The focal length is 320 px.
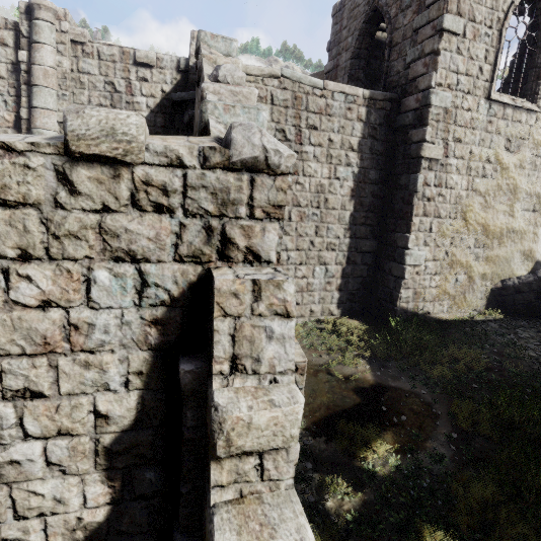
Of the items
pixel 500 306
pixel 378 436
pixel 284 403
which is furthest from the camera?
pixel 500 306

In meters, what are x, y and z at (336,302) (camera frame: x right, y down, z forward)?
(2.08, 0.99, 10.22)

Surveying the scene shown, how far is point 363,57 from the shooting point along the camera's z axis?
11.2 metres

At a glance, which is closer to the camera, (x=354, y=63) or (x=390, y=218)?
(x=390, y=218)

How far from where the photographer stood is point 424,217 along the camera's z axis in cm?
903

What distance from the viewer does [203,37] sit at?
6.97 m

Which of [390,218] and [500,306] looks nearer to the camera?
[390,218]

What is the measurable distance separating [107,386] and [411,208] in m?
8.35

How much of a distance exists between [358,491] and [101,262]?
507 centimetres

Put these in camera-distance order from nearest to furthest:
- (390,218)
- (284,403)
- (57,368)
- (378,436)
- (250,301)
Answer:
1. (284,403)
2. (250,301)
3. (57,368)
4. (378,436)
5. (390,218)

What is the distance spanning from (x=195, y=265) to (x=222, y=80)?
3.58 meters

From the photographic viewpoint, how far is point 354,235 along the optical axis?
9884 millimetres

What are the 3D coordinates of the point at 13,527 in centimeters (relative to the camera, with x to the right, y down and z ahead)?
(-275, 274, 353)

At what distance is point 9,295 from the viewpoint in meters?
3.00

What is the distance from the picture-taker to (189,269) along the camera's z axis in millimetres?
3353

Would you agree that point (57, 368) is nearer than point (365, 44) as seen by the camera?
Yes

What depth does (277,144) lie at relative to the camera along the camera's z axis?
3280 millimetres

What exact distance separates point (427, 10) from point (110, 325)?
1052 cm

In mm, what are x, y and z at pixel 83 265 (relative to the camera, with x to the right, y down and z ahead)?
(-1794, -48, 3095)

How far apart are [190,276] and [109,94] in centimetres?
1050

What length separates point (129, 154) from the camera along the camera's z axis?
9.48 feet

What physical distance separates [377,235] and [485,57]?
541cm

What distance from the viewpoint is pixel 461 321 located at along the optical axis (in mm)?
10142
